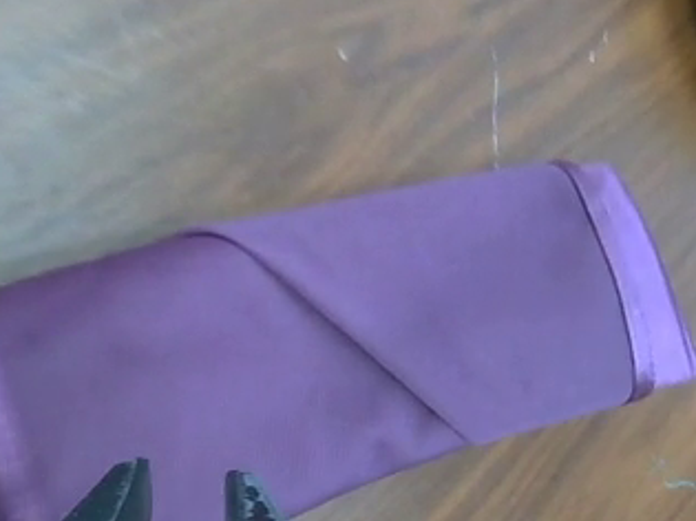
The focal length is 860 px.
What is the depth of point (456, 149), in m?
0.288
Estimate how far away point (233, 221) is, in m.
0.231
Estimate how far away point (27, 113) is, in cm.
21.4
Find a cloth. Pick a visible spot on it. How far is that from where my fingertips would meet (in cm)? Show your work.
Where the fingertips would meet: at (185, 485), depth ~ 14.8 cm
Cloth: at (323, 347), depth ~ 23.5 cm
Ahead = object depth - fingertip depth = 23.5 - 14.8 = 8.7 cm
Right of the fingertips ~ 3.3 cm
Down from the fingertips ~ -2.3 cm
Straight-line distance = sqrt(ahead**2 + right**2 + down**2) = sqrt(8.7**2 + 3.3**2 + (-2.3)**2) = 9.6 cm
